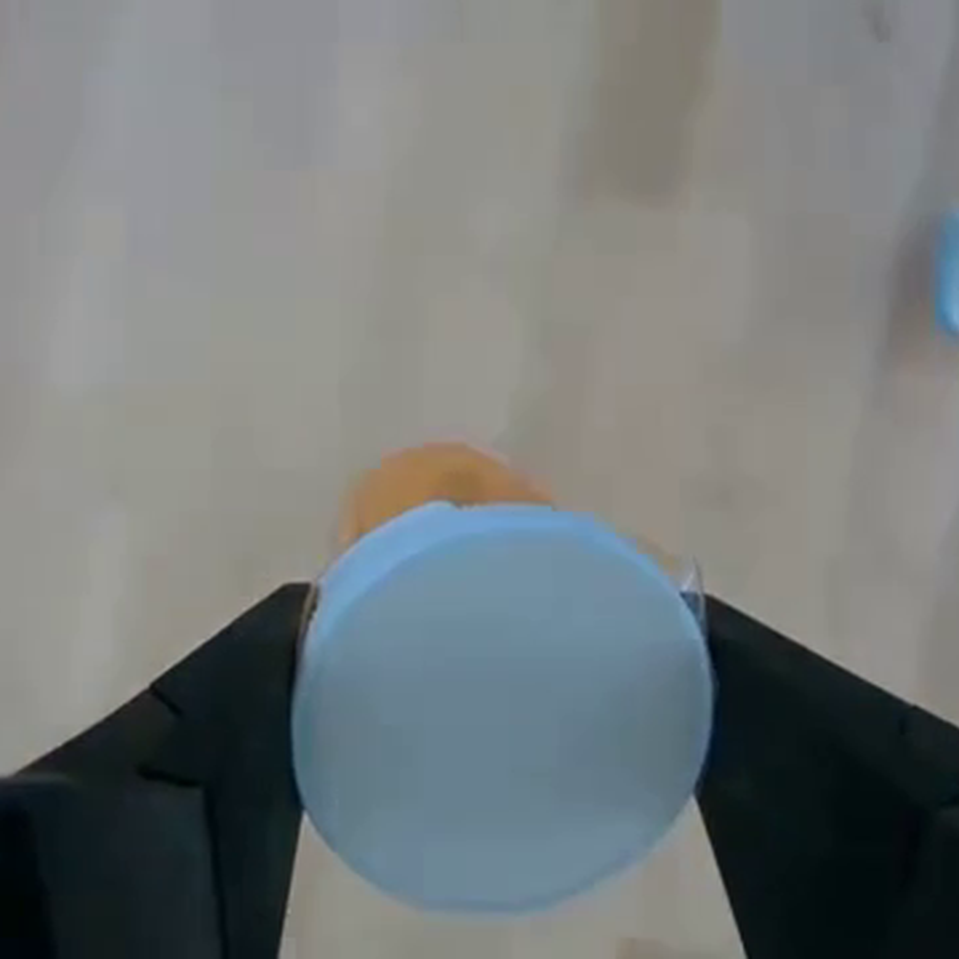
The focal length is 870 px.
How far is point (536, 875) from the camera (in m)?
0.087
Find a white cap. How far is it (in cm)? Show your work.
Location: (344, 664)
Edge pixels: (308, 625), (700, 772)
Size in the image = sqrt((700 - 308)**2 + (772 - 625)**2) = 419 px
True size ~ 4.2 cm
Distance = focal length * true size / size in the image = 870 * 4.2 / 419 = 8.7 cm
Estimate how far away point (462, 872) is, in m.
0.086
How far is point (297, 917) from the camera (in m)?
0.075
